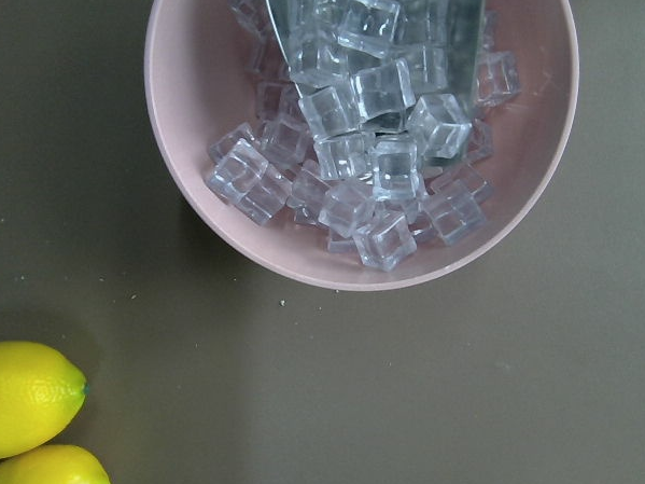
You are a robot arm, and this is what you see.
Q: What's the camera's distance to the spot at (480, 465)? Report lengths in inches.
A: 13.7
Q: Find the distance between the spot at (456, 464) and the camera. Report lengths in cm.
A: 34.8
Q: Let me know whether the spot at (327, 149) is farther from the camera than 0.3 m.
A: No
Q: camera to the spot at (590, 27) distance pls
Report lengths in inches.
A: 12.6
